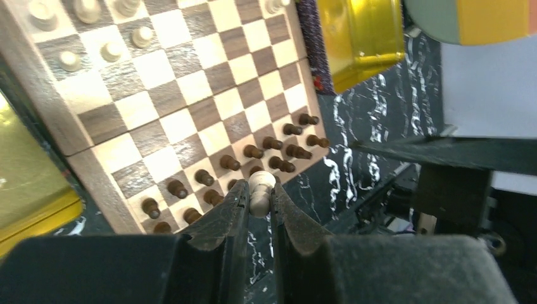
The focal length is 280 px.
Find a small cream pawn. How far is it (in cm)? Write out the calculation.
Pixel: (142, 34)
Edges: (142, 26), (142, 47)
Span in the image = 47 − 26 = 21 px
Physical span ≈ 1.8 cm
Distance from the camera = focal length × physical span / span in the image = 280 × 1.8 / 21 = 24.0 cm
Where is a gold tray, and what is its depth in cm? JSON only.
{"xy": [40, 201], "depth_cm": 24.3}
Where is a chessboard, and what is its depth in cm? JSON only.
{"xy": [182, 113], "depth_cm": 27.9}
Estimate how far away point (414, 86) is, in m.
0.552
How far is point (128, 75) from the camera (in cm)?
24.7
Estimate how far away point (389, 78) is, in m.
0.503
